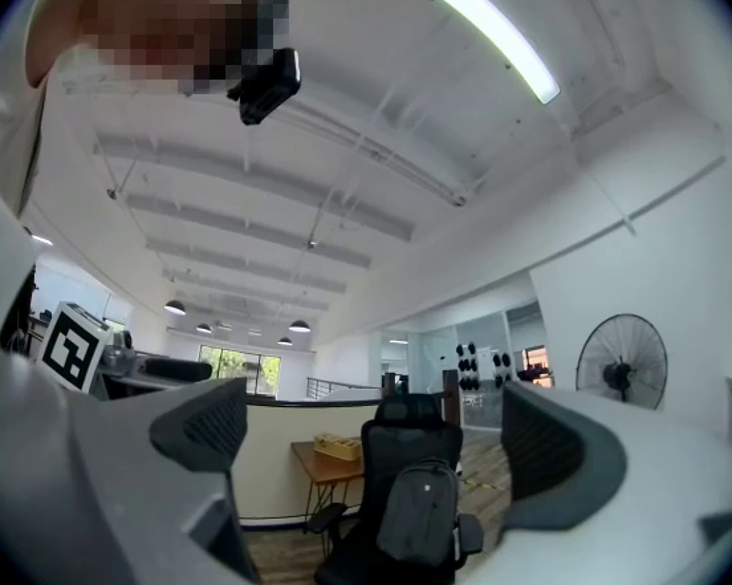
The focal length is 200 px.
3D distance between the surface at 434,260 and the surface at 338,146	202.8 cm
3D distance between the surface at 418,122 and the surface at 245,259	467.7 cm
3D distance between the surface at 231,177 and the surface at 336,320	454.0 cm
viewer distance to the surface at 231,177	223.0 cm
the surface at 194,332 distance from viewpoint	590.9 cm
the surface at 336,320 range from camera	594.8 cm
